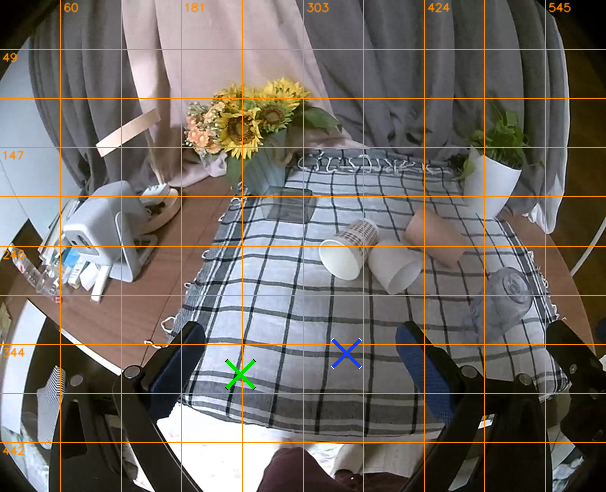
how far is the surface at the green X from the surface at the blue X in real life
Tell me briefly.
Approximately 14.5 cm.
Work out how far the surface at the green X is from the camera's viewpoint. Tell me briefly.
Somewhere near 27.7 cm.
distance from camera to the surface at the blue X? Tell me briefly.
Roughly 28.4 cm.
